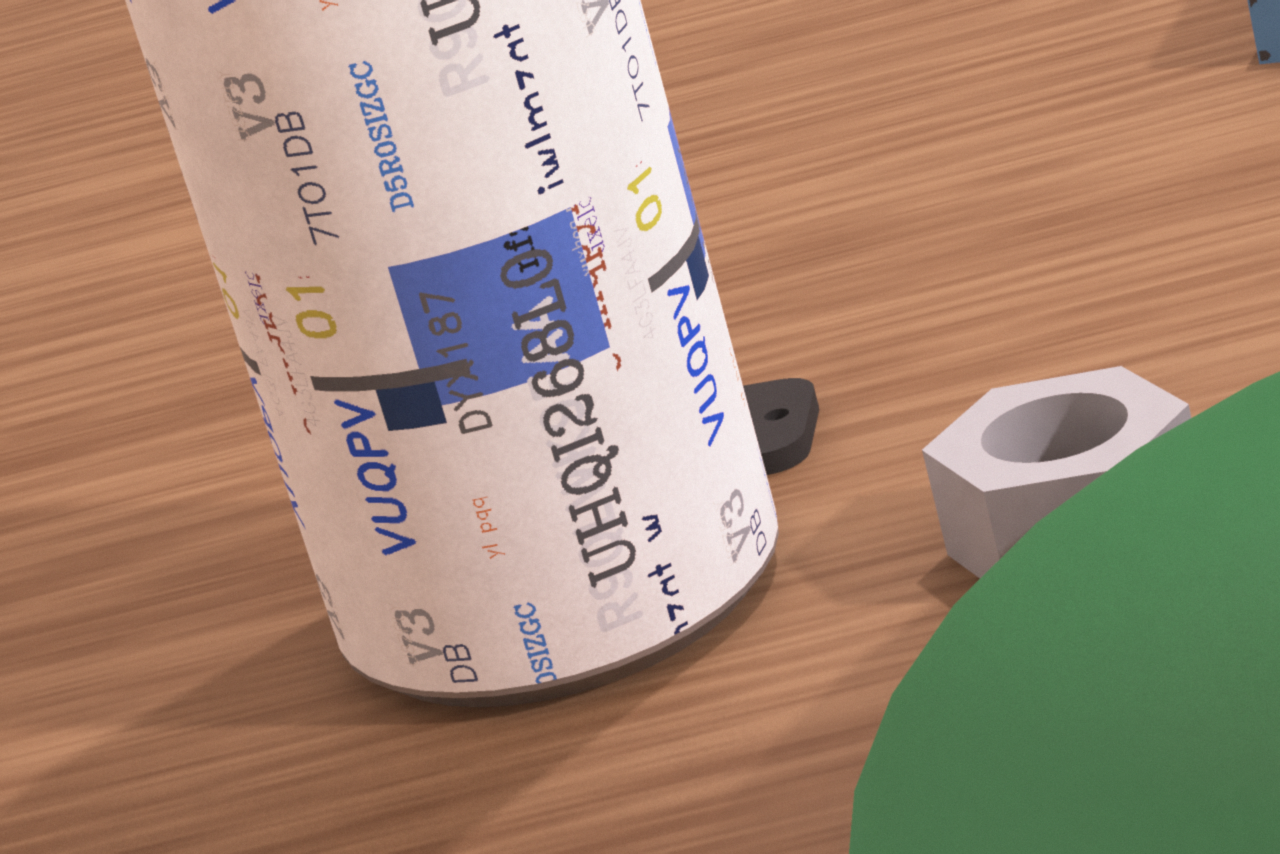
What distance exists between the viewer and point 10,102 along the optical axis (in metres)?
0.805

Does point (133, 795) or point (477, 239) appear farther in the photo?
point (133, 795)

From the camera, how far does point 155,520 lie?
55.8 centimetres

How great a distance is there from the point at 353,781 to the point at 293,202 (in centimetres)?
8.1

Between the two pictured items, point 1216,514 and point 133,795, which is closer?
point 1216,514

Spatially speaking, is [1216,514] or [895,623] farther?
[895,623]

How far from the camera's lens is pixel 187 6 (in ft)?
1.409

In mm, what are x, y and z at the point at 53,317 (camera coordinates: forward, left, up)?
(660, 114, 21)

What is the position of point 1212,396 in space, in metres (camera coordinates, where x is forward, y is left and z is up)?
(0.500, -0.084, 0.004)

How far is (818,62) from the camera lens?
2.238ft

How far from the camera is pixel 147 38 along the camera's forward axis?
1.450 feet

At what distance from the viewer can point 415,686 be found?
1.538ft

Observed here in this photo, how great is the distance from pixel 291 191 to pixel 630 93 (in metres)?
0.047

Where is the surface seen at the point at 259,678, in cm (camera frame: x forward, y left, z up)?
(49.6, 5.6, -3.7)

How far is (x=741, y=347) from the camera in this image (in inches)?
22.09

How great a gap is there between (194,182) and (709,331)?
0.073 meters

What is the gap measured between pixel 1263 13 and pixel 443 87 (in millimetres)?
233

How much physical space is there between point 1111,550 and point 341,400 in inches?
4.06

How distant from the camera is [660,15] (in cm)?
73.7

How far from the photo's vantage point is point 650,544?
459mm

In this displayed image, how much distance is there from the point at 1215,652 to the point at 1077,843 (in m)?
0.044
